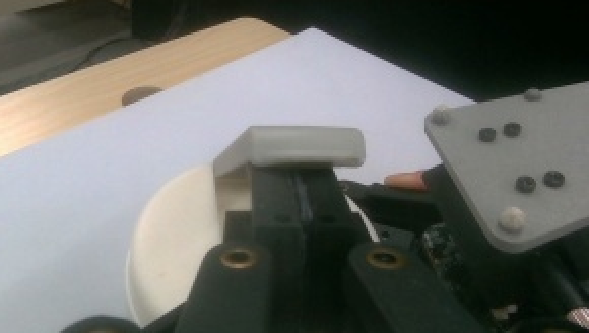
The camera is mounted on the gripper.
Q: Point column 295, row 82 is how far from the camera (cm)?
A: 45.4
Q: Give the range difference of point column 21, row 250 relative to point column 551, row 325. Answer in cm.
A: 17.7
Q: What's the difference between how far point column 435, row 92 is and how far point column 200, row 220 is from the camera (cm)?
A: 36.5
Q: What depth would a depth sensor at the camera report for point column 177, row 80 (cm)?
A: 45.7
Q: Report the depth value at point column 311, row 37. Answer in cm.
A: 54.3
